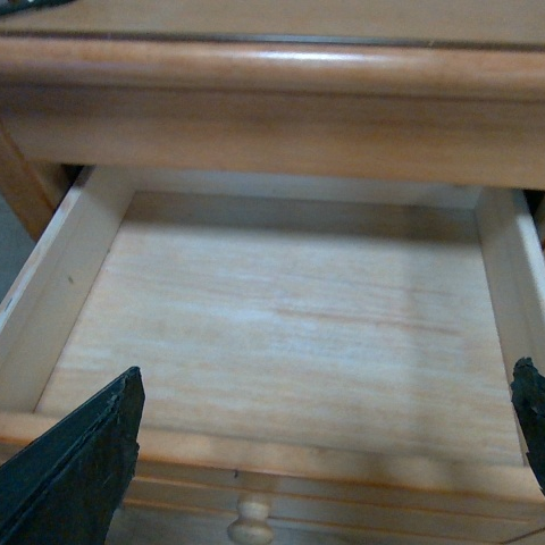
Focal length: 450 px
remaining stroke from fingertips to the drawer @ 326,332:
21.1 centimeters.
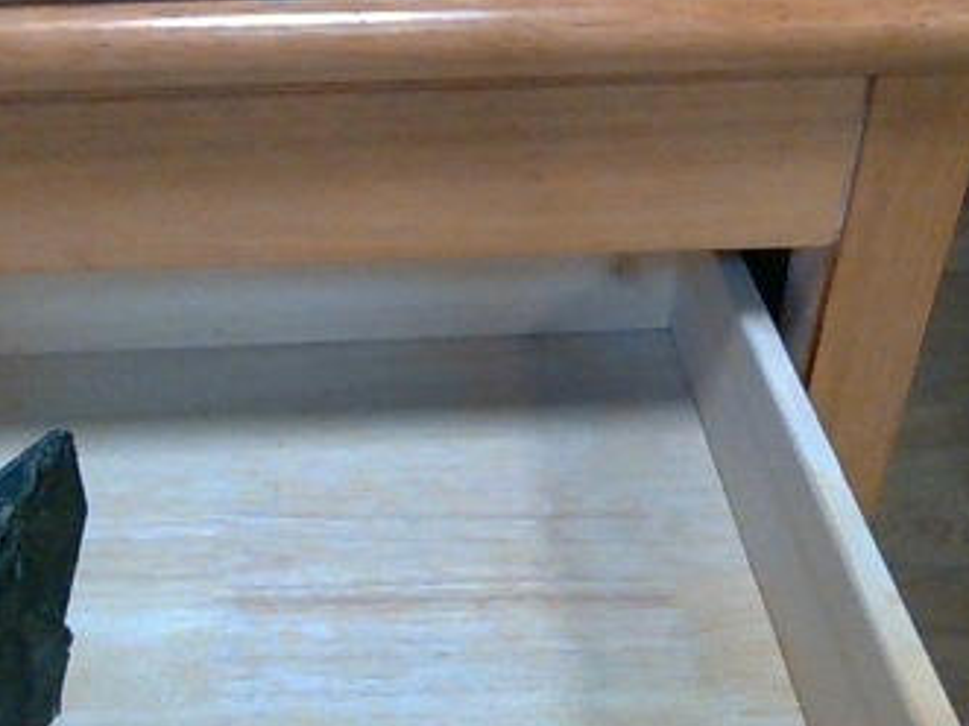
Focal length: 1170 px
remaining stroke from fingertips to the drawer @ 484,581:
20.0 centimeters.
